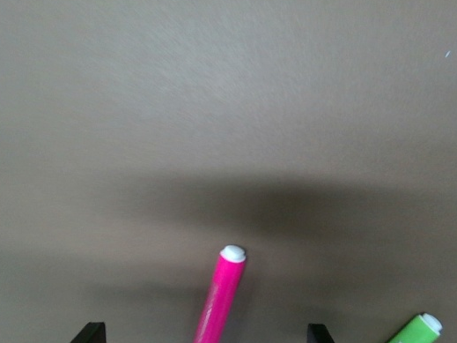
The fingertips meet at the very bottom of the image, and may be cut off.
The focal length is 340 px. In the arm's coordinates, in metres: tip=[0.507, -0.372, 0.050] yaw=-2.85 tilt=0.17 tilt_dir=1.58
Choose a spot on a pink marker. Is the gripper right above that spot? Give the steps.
Pink marker: at (210, 324)
Going straight down, the gripper lands at: (215, 286)
Offset right in the image ≈ -0.003 m
Offset up in the image ≈ -0.025 m
Image right, in the arm's axes = (cos(yaw), sin(yaw)) = (cos(-2.85), sin(-2.85)) = (-0.958, -0.287)
Image up, in the arm's axes = (-sin(yaw), cos(yaw)) = (0.287, -0.958)
Move = offset right × image right + offset up × image up = -0.003 × (-0.958, -0.287) + (-0.025) × (0.287, -0.958) = (-0.004, 0.025) m
New position = tip + move = (0.507, -0.372) + (-0.004, 0.025) = (0.503, -0.347) m
Length of the move = √((-0.004)² + 0.025²) = 0.025 m
Lined up (within 0.02 m)? 0.025 ≥ 0.02, so no
